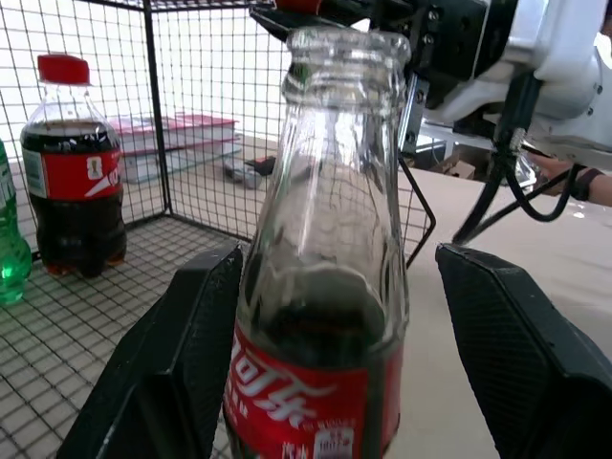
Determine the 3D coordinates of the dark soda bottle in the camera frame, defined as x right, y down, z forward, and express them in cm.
(-16.6, -5.6, 26.2)

